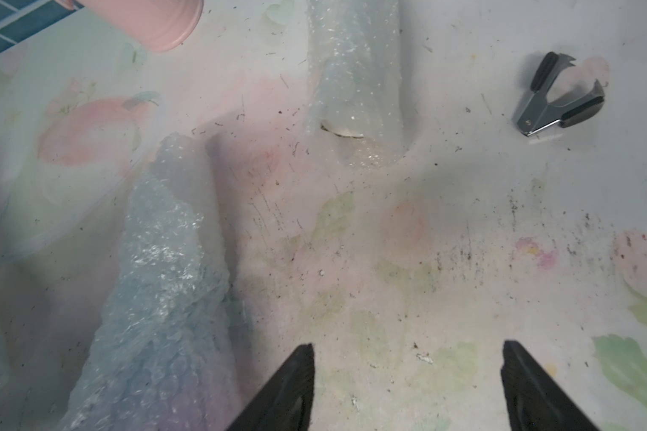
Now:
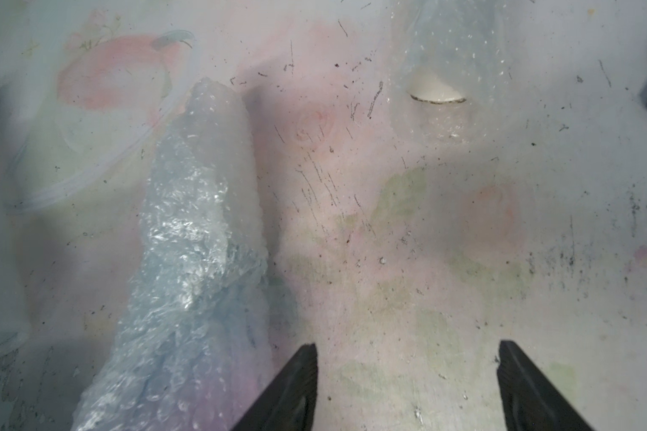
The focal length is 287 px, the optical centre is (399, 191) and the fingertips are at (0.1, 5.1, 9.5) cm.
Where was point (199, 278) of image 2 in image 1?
[174, 293]
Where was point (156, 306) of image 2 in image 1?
[134, 320]
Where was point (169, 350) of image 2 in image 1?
[148, 355]
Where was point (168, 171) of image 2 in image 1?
[150, 207]
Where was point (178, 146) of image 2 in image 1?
[157, 188]
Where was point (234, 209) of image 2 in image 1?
[203, 236]
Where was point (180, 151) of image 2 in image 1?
[159, 191]
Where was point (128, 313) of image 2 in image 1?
[106, 331]
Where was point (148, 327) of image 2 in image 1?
[129, 338]
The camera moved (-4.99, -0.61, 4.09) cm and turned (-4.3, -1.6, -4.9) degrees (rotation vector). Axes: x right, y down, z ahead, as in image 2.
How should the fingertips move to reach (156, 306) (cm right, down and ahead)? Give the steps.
In image 1: (134, 320)
Lens distortion: small, but non-square pixels can throw off triangulation
Depth by eye ≈ 15.2 cm
Right of the camera ≈ -13.0 cm
Down from the camera ≈ 5.7 cm
From the fingertips = (right, down, depth) − fingertips = (-13.0, 5.7, 15.2) − (0.1, 5.1, 9.5) = (-13.1, 0.6, 5.7) cm
If I closed now, would that point be between the fingertips? no
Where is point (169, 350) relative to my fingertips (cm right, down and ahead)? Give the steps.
In image 1: (148, 355)
Lens distortion: small
Corrected for the turn = (148, 355) rotated by (4.3, 1.6, 4.9) degrees = (159, 304)
Shift in y = 304 − 350 = -46 px
Pixels from centre = 304 − 191 = 113 px
Depth = (focal length × move down − pixels from centre × move ahead) / shift = (287 × (-0.61) − 113 × 4.09) / (-46) = (-175.07 − 462.17) / (-46) = -637.24 / (-46) = 13.9 cm
Right of the camera ≈ -11.2 cm
Down from the camera ≈ 7.3 cm
From the fingertips = (right, down, depth) − fingertips = (-11.2, 7.3, 13.9) − (0.1, 5.1, 9.5) = (-11.3, 2.2, 4.4) cm
If I closed now, would that point be between the fingertips? no
